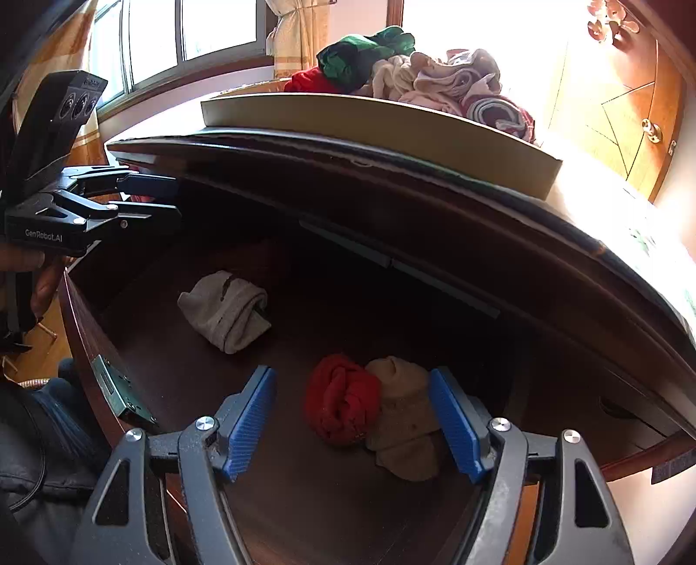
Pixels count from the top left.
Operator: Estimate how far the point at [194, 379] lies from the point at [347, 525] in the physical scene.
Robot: 169 millimeters.
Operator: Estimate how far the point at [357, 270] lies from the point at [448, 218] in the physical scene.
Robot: 176 millimeters.
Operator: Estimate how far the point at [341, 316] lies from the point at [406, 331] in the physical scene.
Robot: 62 millimeters.
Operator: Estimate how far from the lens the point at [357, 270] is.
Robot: 289 millimeters.
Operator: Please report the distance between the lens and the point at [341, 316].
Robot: 251 millimeters.
